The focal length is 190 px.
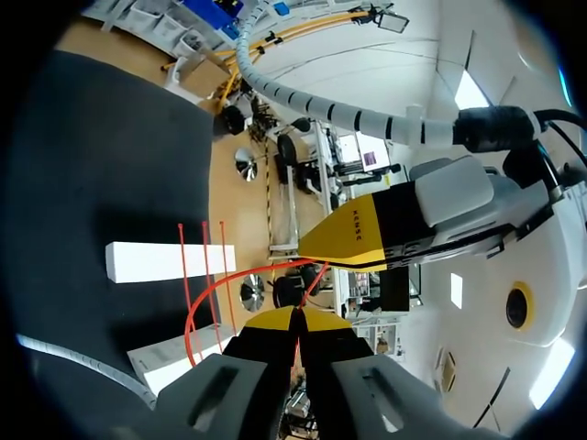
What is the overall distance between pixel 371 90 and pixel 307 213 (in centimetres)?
239.3

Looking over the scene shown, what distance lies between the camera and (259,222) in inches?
80.58

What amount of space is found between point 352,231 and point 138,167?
462 millimetres

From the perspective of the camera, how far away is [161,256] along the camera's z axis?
0.262 meters

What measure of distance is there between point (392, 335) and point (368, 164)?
3.970 metres

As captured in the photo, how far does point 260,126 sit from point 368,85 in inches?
66.75

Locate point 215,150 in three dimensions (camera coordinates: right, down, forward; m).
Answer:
(-0.751, -0.660, 1.540)

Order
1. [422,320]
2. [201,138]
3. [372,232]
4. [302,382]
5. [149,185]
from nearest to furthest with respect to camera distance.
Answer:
[372,232]
[149,185]
[201,138]
[302,382]
[422,320]

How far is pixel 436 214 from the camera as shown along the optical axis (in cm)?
6.2

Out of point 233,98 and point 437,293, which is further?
point 437,293

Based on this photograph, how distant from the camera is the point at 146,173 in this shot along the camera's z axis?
0.329m

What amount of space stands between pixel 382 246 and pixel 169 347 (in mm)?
438

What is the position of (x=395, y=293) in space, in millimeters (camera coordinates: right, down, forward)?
(1069, 766, 1839)

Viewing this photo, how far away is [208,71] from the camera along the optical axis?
0.900 metres

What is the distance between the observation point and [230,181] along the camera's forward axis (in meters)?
1.706

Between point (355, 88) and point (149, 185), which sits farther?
point (355, 88)

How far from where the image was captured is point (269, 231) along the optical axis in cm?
220.6

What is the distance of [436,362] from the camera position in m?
2.798

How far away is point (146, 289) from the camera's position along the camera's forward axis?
0.298 meters

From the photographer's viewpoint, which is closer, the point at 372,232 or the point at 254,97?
the point at 372,232

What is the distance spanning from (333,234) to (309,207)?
3.531m

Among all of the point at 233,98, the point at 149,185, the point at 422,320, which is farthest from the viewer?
the point at 422,320

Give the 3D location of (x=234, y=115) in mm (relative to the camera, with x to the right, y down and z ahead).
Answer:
(-554, -934, 1419)
